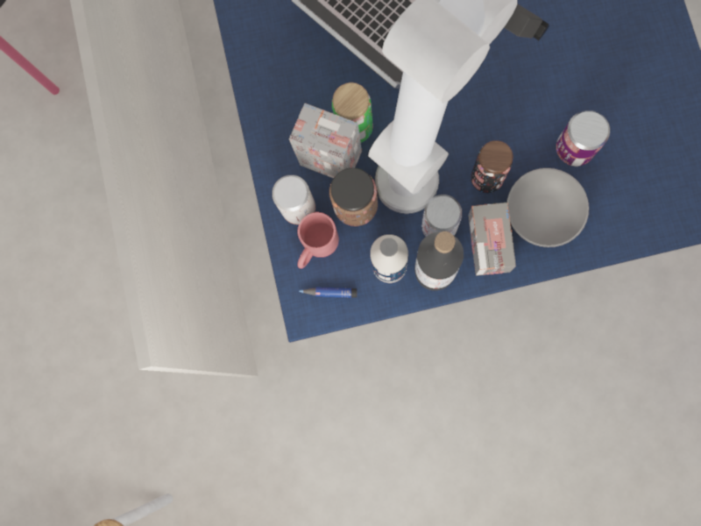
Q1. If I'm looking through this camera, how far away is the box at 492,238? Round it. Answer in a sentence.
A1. That's 140 cm.

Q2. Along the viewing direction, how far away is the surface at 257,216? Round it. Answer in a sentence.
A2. That's 224 cm.

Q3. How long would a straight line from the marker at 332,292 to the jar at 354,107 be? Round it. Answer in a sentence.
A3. I'd say 34 cm.

